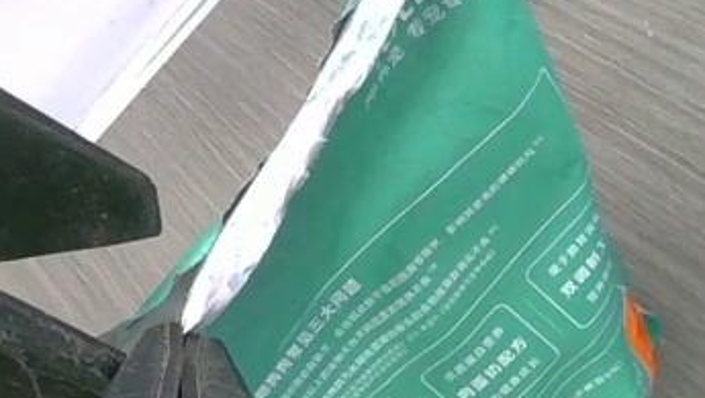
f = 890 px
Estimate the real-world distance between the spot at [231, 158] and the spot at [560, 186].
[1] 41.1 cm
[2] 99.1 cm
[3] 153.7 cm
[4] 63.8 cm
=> 1
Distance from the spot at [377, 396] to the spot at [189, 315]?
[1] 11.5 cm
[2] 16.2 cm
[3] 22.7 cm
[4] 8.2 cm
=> 4
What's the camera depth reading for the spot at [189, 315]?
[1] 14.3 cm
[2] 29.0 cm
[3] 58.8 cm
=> 1
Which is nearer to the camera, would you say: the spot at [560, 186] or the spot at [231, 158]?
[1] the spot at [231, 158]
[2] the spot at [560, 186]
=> 2
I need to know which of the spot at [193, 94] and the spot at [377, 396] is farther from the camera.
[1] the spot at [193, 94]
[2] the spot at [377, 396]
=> 1
